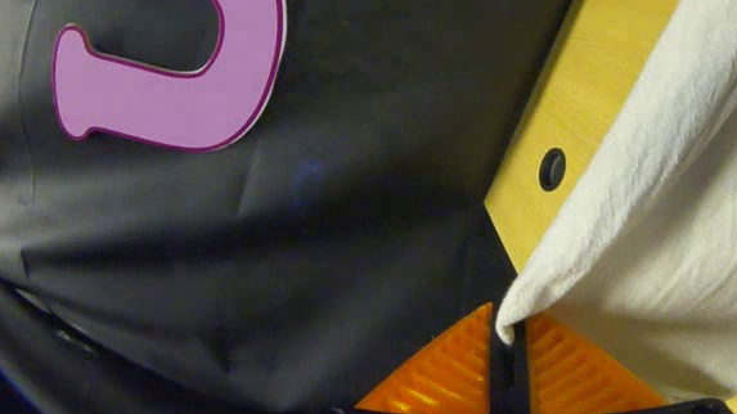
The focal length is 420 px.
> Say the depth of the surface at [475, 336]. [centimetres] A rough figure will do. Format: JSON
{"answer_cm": 12}
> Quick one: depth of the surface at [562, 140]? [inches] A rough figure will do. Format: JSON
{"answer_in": 17}
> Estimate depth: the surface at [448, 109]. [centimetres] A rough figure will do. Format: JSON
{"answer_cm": 48}
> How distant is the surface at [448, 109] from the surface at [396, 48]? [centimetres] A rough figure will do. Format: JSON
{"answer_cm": 11}
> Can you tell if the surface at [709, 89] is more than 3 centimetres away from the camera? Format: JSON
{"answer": true}
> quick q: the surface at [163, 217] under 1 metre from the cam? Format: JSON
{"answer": true}
